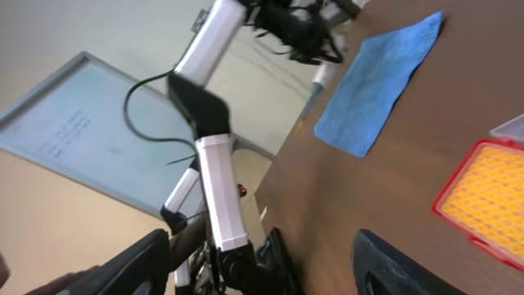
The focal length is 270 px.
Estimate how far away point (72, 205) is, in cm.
123.3
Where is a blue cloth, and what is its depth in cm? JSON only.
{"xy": [394, 52], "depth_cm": 58.6}
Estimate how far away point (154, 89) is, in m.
1.61
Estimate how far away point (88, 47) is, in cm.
152.2
